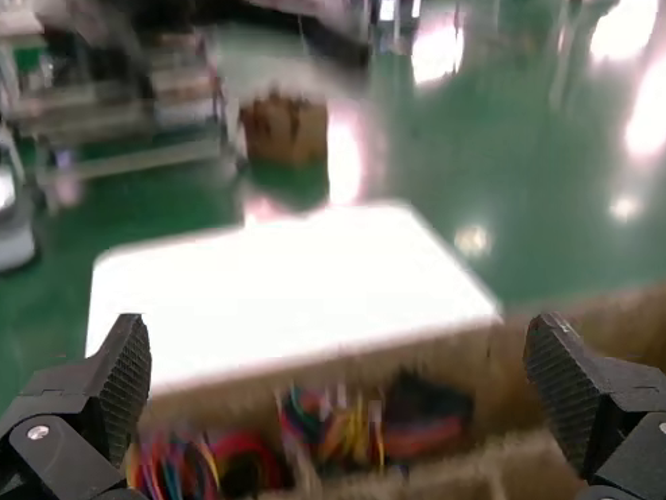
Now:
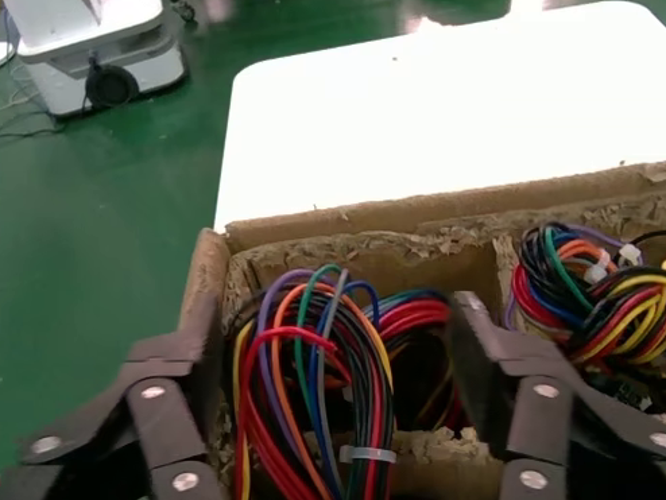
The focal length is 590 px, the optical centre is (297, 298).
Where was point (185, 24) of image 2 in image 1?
[36, 208]
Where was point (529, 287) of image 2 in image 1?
[288, 425]
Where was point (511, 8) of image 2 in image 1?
[329, 196]
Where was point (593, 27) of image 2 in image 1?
[374, 228]
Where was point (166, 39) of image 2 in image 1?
[18, 223]
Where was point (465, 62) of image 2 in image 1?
[283, 255]
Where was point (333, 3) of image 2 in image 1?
[176, 190]
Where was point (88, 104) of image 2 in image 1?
out of view
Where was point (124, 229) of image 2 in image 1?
out of view
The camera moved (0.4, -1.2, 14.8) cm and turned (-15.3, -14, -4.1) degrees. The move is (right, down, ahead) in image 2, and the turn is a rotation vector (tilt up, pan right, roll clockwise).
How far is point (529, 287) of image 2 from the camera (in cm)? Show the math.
Match in image 1: (288, 425)
Lens distortion: small
Without the rotation = (288, 425) rotated by (15.3, 14, 4.1) degrees = (430, 270)
Disparity in x = 430 - 529 = -99 px
Pixels from centre = 430 - 297 = 133 px
Depth = (focal length * move right - pixels from centre * move ahead) / disparity = (590 * 0.4 - 133 * 14.8) / (-99) = (236 - 1968.4) / (-99) = -1732.4 / (-99) = 17.5 cm
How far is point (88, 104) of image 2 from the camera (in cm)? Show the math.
Match in image 1: out of view, so can't triangulate
Estimated depth: about 236.3 cm
